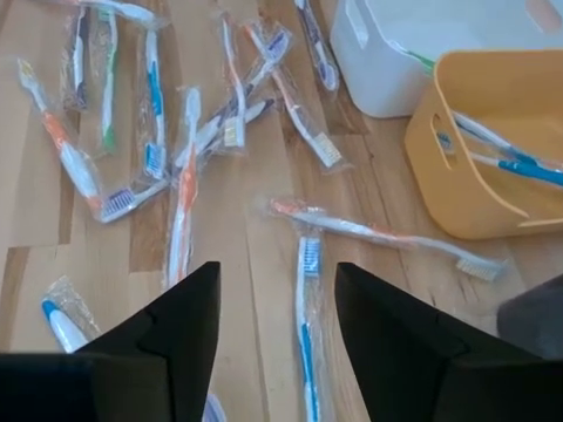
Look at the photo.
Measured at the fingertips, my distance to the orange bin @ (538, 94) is 37 cm.
